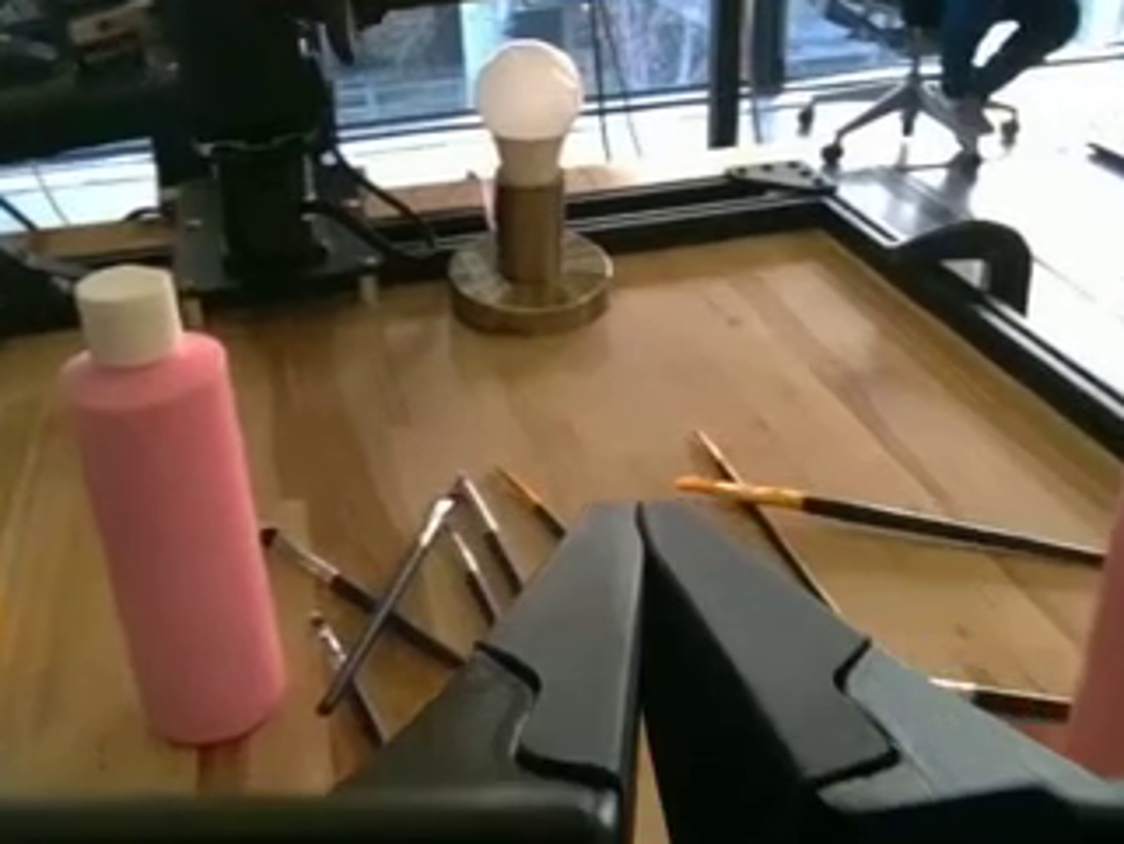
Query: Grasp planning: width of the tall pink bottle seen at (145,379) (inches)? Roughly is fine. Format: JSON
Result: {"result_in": 2}
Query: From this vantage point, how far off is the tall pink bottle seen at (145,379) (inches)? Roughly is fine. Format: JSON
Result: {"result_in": 13}
